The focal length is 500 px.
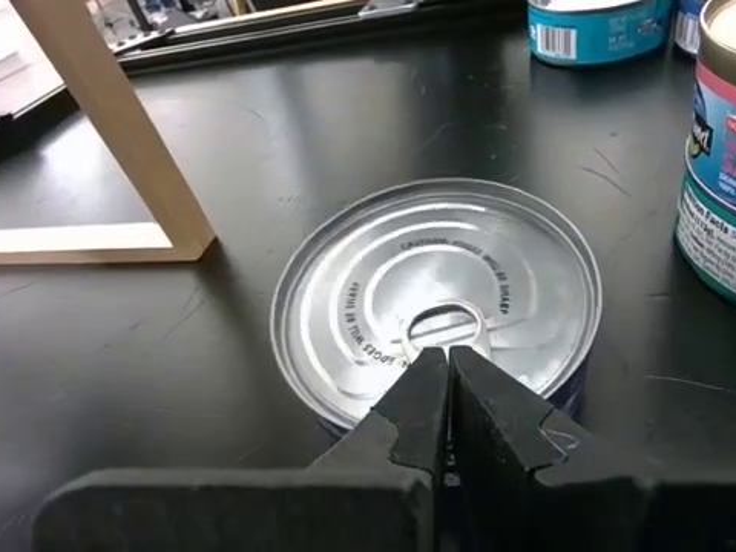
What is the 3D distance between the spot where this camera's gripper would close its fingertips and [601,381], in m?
0.053

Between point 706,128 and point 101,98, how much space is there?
0.205m

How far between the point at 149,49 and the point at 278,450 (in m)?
0.492

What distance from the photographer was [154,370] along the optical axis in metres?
0.178

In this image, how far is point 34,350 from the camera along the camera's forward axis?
204 mm

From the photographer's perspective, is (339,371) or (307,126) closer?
(339,371)

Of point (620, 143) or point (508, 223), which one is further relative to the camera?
point (620, 143)

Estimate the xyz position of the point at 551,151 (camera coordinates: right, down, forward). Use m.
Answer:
(0.083, -0.057, 0.220)

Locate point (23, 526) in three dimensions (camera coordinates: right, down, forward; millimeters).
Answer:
(-98, 71, 147)

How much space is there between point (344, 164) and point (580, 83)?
0.138m

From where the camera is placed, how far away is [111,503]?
0.036 m

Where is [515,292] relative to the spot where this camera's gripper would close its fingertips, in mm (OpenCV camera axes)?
(20, -16, 16)

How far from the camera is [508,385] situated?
0.082 m

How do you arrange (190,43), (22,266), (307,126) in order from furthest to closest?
(190,43), (307,126), (22,266)

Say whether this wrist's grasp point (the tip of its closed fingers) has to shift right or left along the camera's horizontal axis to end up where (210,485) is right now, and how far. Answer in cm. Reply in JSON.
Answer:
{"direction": "left", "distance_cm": 2.9}

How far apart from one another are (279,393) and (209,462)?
27mm

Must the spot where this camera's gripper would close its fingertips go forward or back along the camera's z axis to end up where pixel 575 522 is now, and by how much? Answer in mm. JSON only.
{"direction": "back", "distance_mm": 62}

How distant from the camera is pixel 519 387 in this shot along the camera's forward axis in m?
0.081

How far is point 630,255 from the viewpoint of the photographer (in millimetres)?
162

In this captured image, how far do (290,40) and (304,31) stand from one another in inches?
0.60

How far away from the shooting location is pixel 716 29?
122 mm

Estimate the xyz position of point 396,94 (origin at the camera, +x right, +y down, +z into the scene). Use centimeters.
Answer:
(1.8, -11.2, 30.5)

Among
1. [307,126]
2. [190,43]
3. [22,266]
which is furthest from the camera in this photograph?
[190,43]

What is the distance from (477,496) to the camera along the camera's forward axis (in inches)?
3.20

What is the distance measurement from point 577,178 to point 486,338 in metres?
0.115

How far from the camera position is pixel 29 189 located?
335mm

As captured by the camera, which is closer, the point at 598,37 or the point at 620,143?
the point at 620,143
